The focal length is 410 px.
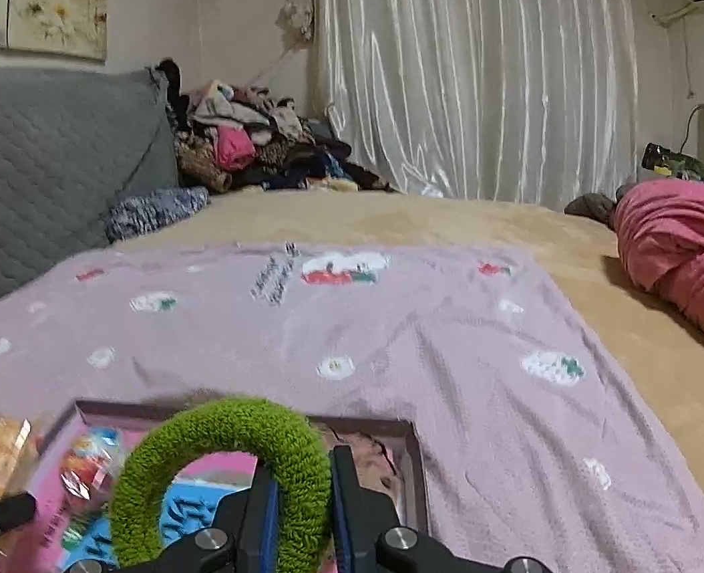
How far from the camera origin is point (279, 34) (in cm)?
222.5

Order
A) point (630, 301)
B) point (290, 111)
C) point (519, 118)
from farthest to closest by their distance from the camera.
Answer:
point (519, 118)
point (290, 111)
point (630, 301)

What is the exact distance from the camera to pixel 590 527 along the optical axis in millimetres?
221

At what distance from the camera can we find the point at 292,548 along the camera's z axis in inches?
3.33

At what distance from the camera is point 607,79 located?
85.20 inches

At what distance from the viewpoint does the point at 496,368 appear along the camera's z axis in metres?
0.404

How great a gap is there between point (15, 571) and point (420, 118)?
2484 millimetres

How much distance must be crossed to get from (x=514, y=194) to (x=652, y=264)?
6.533 ft

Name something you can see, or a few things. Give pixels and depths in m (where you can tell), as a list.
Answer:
- green fuzzy ring [218,475]
- small shiny wrapped sweet [88,468]: 0.219 m

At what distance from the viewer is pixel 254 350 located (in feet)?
1.406

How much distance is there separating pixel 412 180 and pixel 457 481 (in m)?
2.146

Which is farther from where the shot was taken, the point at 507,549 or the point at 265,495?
the point at 507,549

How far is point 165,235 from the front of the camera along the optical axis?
998 millimetres

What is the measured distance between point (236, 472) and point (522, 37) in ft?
9.139

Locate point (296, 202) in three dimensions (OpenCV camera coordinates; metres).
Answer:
(-0.174, -0.278, 1.319)

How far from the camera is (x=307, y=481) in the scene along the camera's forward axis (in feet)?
0.304

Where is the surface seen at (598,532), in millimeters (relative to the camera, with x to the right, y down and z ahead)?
(183, 163, 215)

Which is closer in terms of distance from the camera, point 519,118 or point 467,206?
point 467,206
